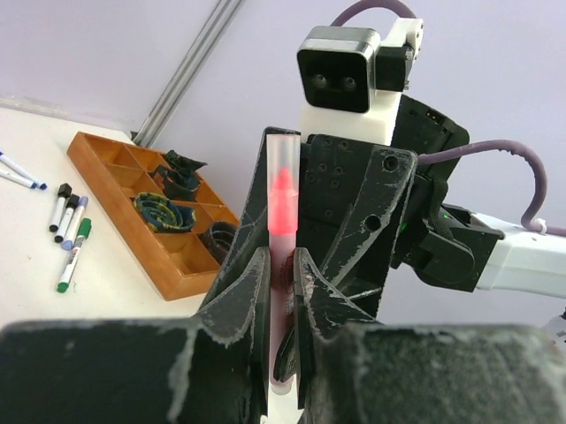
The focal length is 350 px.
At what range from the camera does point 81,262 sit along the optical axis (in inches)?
17.27

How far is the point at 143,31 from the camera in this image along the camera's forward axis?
0.694m

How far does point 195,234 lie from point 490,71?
0.605m

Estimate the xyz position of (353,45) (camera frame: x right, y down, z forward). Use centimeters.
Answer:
(3.3, -8.5, 17.6)

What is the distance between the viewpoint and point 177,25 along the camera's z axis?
74.3 cm

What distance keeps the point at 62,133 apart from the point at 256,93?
0.400m

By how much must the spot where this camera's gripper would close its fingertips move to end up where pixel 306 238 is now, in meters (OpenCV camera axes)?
(0.012, -0.005, 0.037)

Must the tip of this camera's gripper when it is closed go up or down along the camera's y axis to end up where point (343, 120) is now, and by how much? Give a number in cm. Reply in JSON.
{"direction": "up", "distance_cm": 7.2}

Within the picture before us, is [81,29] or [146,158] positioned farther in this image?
[146,158]

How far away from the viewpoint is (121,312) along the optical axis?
420mm

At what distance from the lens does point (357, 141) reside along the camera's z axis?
187mm

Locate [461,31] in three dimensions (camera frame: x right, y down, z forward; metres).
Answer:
(0.324, -0.338, 0.640)

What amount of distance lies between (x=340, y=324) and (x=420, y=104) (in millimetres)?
215

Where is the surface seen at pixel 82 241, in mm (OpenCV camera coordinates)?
(-274, 40, 455)

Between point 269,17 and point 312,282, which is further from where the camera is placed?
point 269,17

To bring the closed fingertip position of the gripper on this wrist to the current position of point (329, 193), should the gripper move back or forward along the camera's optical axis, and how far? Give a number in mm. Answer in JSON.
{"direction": "forward", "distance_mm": 38}

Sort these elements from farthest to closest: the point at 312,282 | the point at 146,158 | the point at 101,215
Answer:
1. the point at 146,158
2. the point at 101,215
3. the point at 312,282

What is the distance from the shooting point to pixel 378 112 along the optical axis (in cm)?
19.4

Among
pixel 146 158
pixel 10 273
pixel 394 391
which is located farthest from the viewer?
pixel 146 158

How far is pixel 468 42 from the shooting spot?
637 millimetres

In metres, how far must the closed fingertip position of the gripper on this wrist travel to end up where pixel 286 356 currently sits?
0.045

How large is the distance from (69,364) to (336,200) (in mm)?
162

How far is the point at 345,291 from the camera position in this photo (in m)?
0.185

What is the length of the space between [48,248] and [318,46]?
16.35 inches

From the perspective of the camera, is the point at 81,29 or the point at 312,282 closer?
the point at 312,282

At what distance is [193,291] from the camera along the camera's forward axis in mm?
520

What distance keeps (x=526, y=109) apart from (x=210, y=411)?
0.742m
